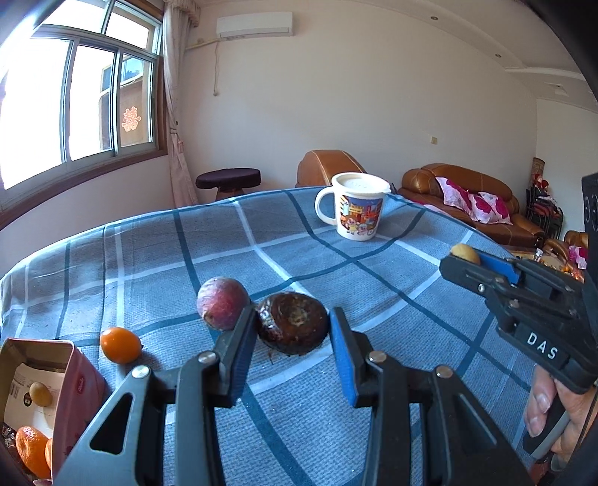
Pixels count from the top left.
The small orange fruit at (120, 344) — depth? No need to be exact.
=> 15cm
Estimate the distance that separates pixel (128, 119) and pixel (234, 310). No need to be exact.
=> 215cm
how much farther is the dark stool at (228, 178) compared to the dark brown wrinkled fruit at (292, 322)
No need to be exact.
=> 173cm
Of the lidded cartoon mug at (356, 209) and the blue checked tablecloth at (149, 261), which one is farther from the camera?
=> the lidded cartoon mug
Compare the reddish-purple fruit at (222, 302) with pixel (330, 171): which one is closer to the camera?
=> the reddish-purple fruit at (222, 302)
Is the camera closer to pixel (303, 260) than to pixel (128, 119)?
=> yes
